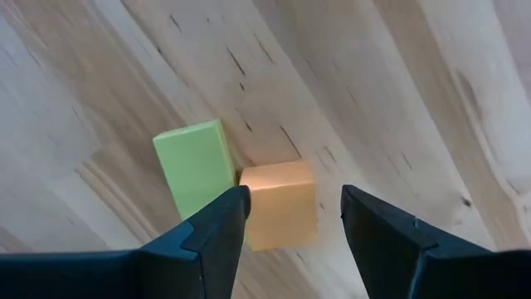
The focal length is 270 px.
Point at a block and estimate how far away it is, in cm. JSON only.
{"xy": [280, 227], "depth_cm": 12.3}
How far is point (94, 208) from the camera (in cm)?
13.9
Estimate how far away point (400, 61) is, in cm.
12.5
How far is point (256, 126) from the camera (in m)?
0.131
